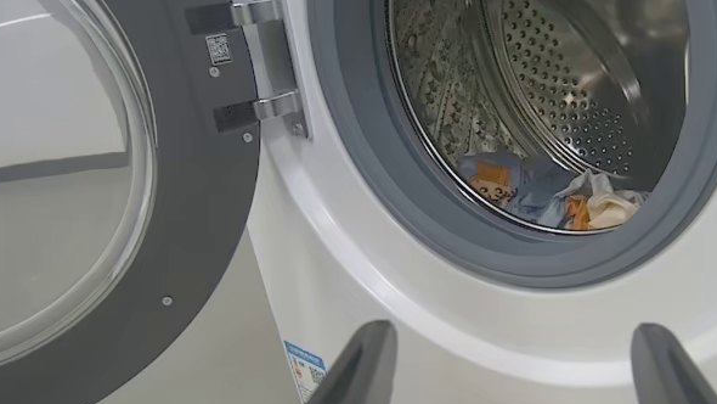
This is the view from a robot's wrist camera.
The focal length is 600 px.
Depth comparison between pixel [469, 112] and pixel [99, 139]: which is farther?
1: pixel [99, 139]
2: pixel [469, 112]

2

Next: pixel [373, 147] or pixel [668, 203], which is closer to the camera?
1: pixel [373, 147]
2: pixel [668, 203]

2

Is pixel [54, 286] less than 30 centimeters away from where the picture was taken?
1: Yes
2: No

2

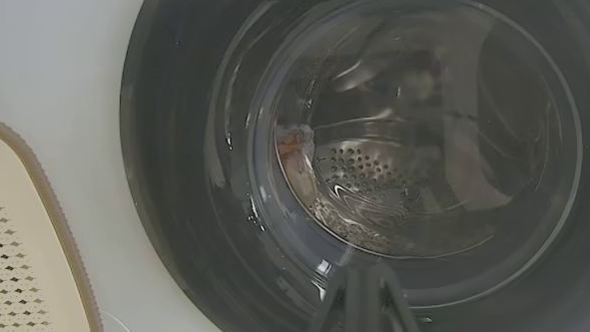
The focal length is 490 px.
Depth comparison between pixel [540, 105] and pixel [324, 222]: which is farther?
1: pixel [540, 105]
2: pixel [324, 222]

2

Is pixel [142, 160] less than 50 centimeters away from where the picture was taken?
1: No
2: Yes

2

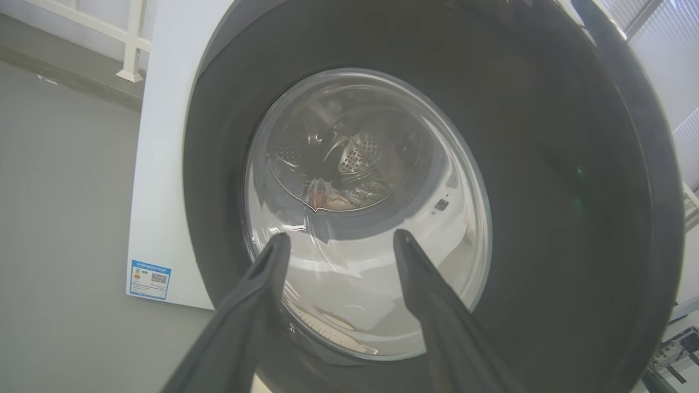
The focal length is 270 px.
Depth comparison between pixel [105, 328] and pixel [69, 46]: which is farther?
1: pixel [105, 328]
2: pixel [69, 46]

2

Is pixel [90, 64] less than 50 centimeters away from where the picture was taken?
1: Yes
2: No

2

